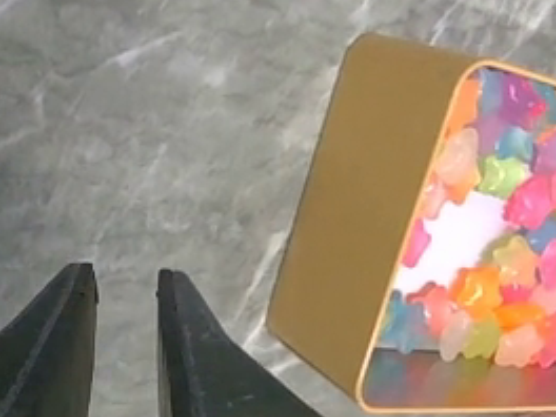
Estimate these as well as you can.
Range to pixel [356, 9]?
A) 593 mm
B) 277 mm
B
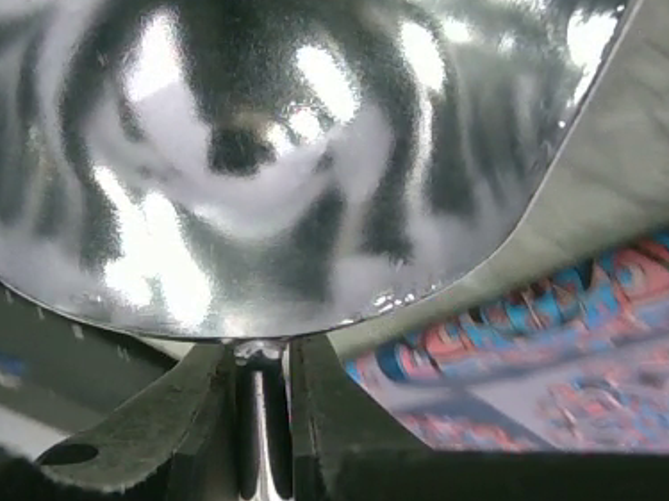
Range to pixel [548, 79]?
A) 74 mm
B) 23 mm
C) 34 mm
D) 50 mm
A
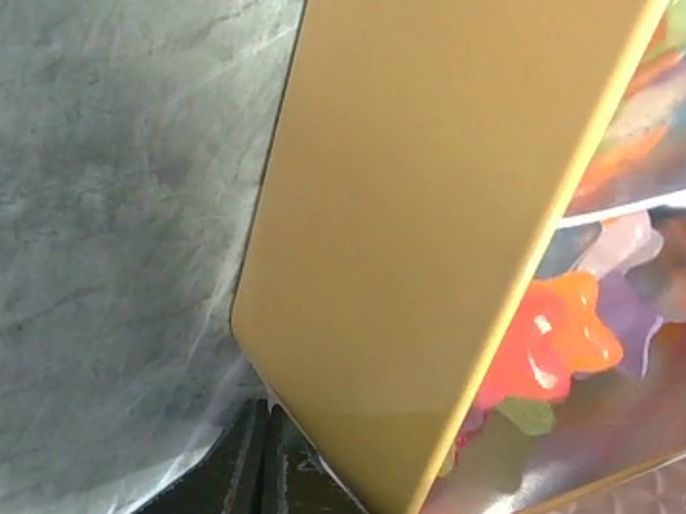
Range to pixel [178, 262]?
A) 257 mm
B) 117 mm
B
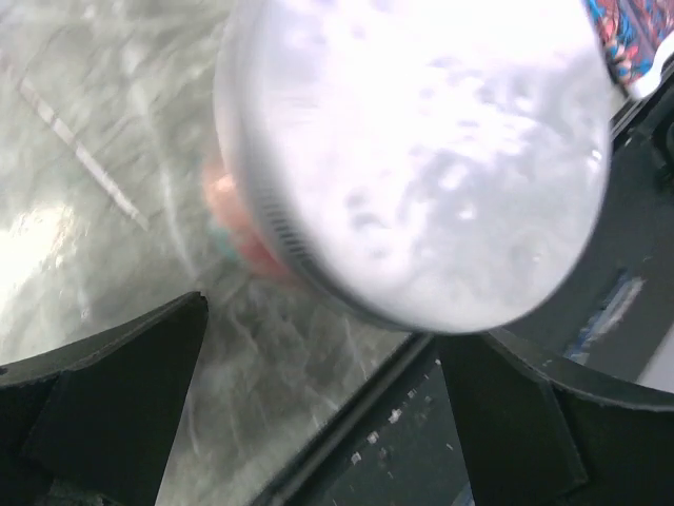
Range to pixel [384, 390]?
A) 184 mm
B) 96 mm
A
